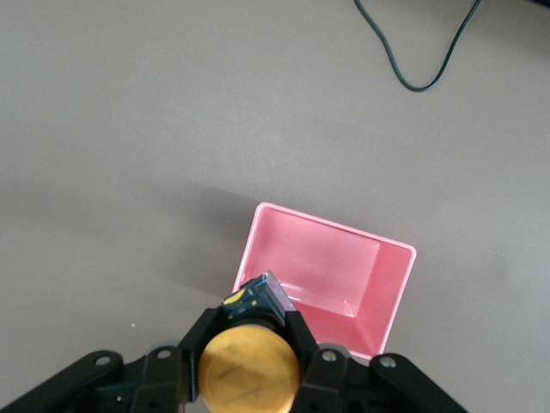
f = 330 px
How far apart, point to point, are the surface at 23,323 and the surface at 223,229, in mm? About 247 millimeters
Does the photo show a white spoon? No
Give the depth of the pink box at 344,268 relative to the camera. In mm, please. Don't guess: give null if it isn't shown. About 358 millimeters
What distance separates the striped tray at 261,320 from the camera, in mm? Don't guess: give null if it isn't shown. null
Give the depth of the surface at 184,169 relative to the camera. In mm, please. About 350 millimeters
